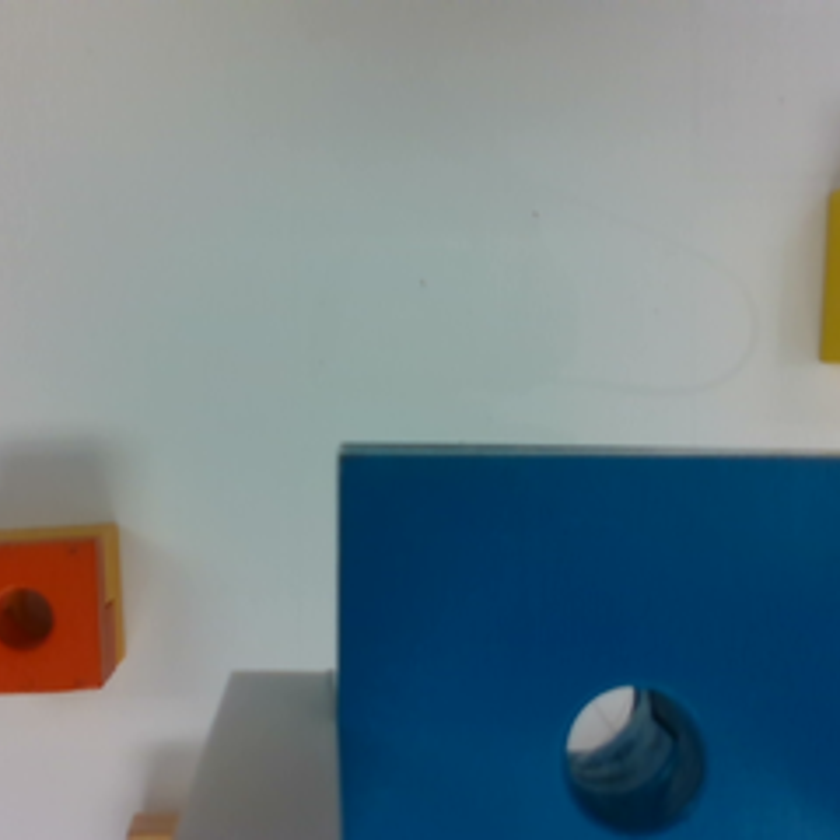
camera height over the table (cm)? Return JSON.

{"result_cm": 30.9}

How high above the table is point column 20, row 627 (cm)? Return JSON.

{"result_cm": 1.7}

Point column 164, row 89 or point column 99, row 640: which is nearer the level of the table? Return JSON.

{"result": "point column 164, row 89"}

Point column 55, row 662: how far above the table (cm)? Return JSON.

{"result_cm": 2.9}

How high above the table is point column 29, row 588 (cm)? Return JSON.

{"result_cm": 2.9}

